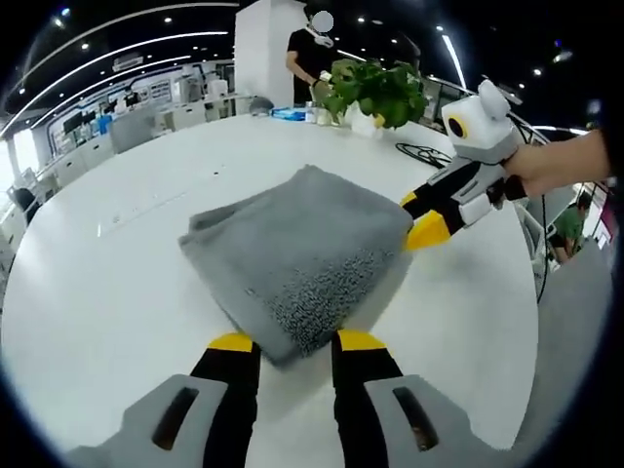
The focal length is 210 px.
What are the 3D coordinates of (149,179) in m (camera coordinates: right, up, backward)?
(-0.325, 0.122, -0.331)

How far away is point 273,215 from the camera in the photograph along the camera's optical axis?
18.4cm

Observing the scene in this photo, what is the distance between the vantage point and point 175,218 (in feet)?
0.791

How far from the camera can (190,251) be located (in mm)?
150

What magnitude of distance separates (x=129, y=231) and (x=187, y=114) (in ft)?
7.869

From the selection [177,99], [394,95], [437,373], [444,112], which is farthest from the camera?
[177,99]

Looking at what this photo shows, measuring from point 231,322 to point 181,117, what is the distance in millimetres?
2573

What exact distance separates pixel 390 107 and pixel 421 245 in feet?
1.640

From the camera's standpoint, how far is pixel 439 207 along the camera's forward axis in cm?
16.5

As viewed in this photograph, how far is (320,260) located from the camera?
0.455 ft

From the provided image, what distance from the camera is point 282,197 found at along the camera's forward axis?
0.208 metres

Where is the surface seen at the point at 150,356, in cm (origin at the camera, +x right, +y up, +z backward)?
(-12.6, -9.7, -11.3)

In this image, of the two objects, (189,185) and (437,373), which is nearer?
(437,373)

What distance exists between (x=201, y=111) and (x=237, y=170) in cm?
234.5

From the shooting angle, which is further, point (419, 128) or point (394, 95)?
point (419, 128)

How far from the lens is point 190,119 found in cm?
185.9

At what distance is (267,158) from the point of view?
39.9 centimetres

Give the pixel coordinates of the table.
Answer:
[117, 283]
